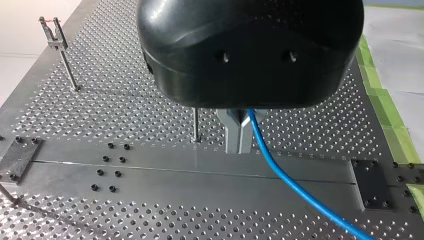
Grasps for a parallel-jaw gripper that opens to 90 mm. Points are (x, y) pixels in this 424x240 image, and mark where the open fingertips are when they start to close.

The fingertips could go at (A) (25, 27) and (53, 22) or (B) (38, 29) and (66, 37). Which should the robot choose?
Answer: B

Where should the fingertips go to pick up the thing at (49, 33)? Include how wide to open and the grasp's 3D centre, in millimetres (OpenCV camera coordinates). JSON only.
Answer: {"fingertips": [[39, 35], [67, 29]], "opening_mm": 52, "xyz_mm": [-304, -178, 577]}

